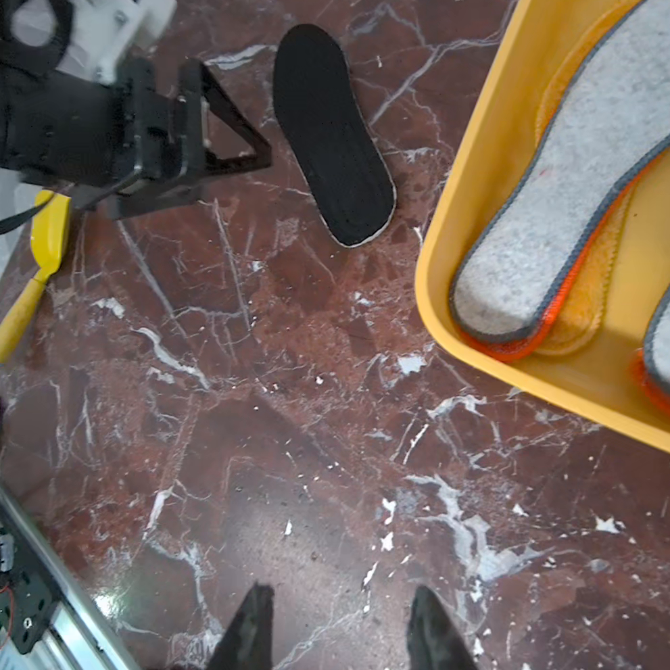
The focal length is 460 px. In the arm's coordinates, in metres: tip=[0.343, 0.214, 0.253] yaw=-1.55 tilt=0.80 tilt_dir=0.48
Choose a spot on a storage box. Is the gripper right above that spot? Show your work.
Storage box: at (481, 169)
Going straight down, the gripper lands at: (487, 507)
Error right in the picture ≈ 0.017 m
Error up in the picture ≈ 0.201 m
Picture right, in the arm's axes = (cos(yaw), sin(yaw)) = (cos(-1.55), sin(-1.55)) = (0.021, -1.000)
Picture up, in the arm's axes = (-sin(yaw), cos(yaw)) = (1.000, 0.021)
Move = error right · picture right + error up · picture up = 0.017 · (0.021, -1.000) + 0.201 · (1.000, 0.021) = (0.201, -0.013) m
New position = tip + move = (0.343, 0.214) + (0.201, -0.013) = (0.544, 0.201) m
Distance to move = √(0.201² + (-0.013)²) = 0.201 m
Lined up (within 0.02 m)? 0.201 ≥ 0.02, so no
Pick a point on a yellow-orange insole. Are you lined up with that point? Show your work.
Yellow-orange insole: at (587, 297)
Going straight down, the gripper lands at: (487, 507)
Error right in the picture ≈ 0.073 m
Error up in the picture ≈ 0.124 m
Picture right, in the arm's axes = (cos(yaw), sin(yaw)) = (cos(-1.55), sin(-1.55)) = (0.021, -1.000)
Picture up, in the arm's axes = (-sin(yaw), cos(yaw)) = (1.000, 0.021)
Move = error right · picture right + error up · picture up = 0.073 · (0.021, -1.000) + 0.124 · (1.000, 0.021) = (0.126, -0.070) m
New position = tip + move = (0.343, 0.214) + (0.126, -0.070) = (0.469, 0.144) m
Distance to move = √(0.126² + (-0.070)²) = 0.144 m
Lined up (within 0.02 m)? 0.144 ≥ 0.02, so no
